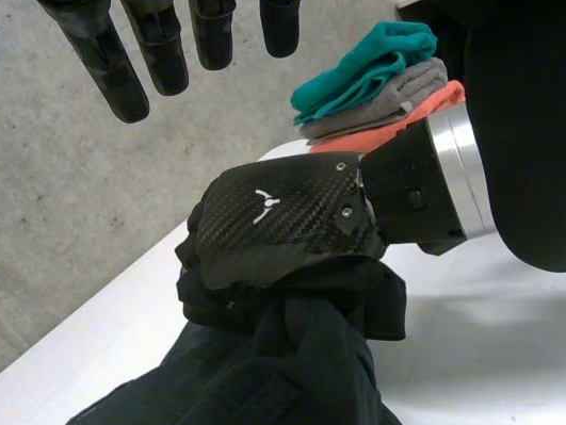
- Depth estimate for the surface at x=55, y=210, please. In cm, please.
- Maybe 63.6 cm.
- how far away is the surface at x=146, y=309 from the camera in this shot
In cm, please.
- Approximately 53.3 cm.
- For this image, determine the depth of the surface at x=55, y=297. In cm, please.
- Around 62.7 cm.
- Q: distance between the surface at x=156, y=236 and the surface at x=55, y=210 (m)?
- That's roughly 0.174 m.
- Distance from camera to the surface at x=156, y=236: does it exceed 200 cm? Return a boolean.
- false
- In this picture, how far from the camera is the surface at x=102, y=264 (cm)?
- Around 68.4 cm.
